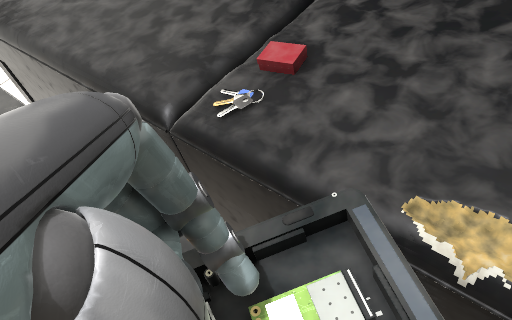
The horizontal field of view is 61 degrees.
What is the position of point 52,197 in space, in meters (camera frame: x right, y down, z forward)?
(-0.040, 0.007, 0.086)

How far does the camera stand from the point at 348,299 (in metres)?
0.21

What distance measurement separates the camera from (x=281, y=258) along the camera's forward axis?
0.24 m

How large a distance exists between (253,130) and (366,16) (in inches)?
10.61

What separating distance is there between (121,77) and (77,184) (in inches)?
25.22

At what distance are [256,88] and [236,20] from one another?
0.20m

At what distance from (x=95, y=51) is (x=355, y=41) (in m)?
0.45

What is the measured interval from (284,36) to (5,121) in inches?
24.07

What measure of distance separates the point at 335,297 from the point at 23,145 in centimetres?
16.9

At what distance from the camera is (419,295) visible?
19.9cm

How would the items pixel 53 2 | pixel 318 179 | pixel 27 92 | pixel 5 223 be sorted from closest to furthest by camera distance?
1. pixel 5 223
2. pixel 318 179
3. pixel 53 2
4. pixel 27 92

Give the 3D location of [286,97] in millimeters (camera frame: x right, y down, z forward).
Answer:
(40, -81, 568)

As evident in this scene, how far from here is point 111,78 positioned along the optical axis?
0.70m

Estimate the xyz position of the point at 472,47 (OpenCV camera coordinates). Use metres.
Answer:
(0.272, -0.141, 0.550)

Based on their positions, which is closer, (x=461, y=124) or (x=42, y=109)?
(x=42, y=109)

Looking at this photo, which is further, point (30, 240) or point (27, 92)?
point (27, 92)

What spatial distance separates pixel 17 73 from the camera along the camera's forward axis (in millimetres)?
1162

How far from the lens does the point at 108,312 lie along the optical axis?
0.08 metres

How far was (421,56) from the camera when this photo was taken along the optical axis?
1.843ft

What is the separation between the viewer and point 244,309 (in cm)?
22.7

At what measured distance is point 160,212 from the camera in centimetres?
17.9

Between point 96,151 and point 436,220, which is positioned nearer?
point 96,151

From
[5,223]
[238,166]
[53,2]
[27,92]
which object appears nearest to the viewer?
[5,223]
